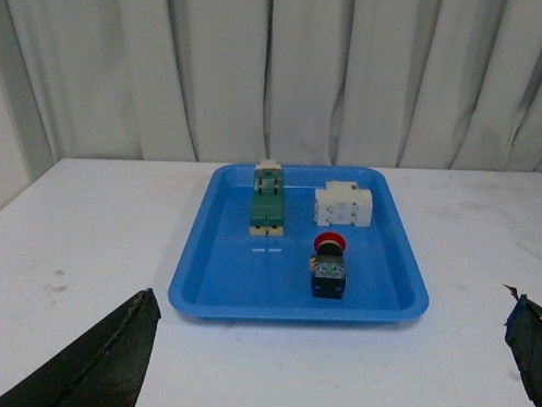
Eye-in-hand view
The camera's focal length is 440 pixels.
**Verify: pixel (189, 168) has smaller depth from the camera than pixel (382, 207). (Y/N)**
N

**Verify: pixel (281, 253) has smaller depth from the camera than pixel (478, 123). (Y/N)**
Y

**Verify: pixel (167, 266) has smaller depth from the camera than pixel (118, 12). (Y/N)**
Y

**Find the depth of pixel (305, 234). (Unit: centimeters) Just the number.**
57.7

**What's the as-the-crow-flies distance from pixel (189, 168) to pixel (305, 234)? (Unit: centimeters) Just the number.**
27.3

